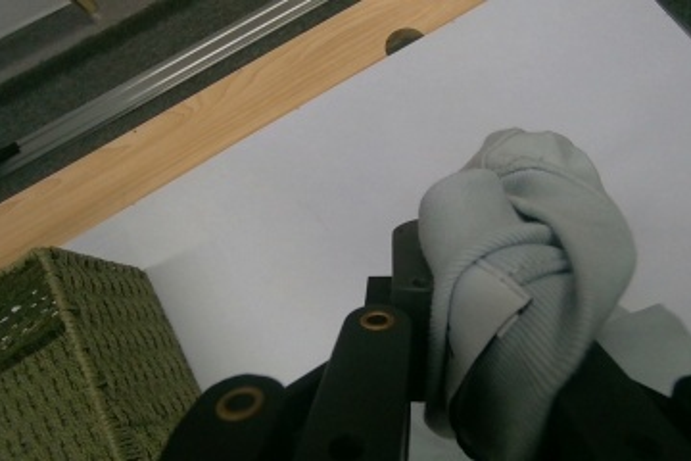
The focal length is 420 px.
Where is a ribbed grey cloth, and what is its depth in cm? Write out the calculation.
Pixel: (524, 235)
Edges: (422, 243), (592, 337)
Size in the image = sqrt((592 - 422)**2 + (337 - 243)**2) = 194 px
Actual size ~ 3.7 cm
Depth = focal length * actual size / size in the image = 420 * 3.7 / 194 = 8.0 cm
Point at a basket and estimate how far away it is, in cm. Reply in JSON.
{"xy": [93, 390], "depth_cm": 27.5}
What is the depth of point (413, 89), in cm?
43.9
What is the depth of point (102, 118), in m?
1.119
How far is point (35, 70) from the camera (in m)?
1.178
